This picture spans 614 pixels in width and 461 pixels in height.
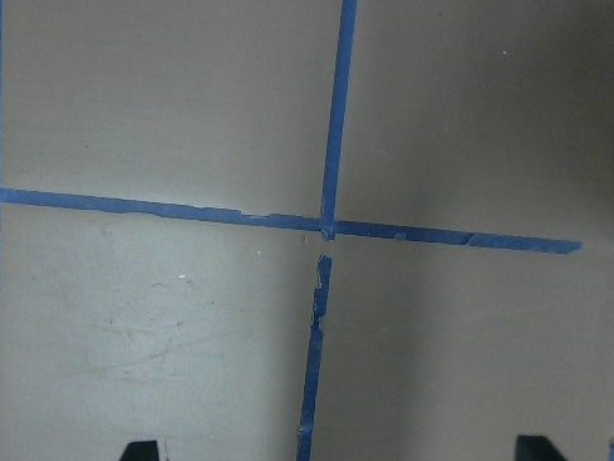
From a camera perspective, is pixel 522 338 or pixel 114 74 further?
pixel 522 338

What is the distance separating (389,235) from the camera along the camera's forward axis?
417 millimetres

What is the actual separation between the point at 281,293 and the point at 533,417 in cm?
21.2

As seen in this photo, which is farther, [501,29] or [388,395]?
[388,395]

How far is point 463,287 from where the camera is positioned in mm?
425

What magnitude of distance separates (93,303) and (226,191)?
0.415ft

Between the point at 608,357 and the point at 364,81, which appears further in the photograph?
the point at 608,357

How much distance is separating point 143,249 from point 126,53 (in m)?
0.135

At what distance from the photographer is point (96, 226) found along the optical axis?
407mm

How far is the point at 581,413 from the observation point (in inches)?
17.41

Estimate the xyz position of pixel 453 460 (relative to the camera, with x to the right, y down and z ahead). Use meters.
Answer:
(0.112, 0.175, 0.443)

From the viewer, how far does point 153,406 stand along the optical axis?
427 millimetres

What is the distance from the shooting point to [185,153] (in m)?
0.404

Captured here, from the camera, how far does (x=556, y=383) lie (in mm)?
438

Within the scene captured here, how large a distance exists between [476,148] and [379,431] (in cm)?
21.9

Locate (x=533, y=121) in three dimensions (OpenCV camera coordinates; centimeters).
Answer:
(15.6, -7.6, 41.0)

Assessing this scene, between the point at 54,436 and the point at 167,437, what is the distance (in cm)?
8.5

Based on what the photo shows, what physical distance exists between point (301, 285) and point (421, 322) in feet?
0.300

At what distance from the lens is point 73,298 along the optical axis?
1.357 ft

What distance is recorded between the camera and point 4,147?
0.398 metres

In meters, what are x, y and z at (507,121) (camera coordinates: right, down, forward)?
(0.139, -0.075, 0.410)
